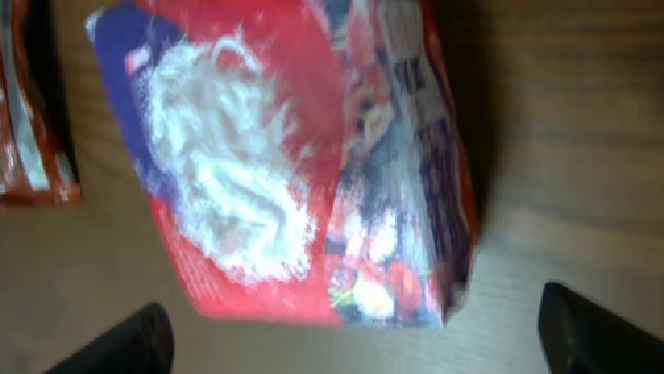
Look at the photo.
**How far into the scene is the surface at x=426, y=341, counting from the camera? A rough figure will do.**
20cm

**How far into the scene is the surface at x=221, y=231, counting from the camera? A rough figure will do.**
16cm

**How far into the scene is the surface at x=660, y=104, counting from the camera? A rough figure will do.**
13cm

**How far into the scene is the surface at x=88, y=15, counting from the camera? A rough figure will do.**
23cm

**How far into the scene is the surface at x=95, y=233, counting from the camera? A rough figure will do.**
29cm

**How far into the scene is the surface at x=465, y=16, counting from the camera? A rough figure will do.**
15cm

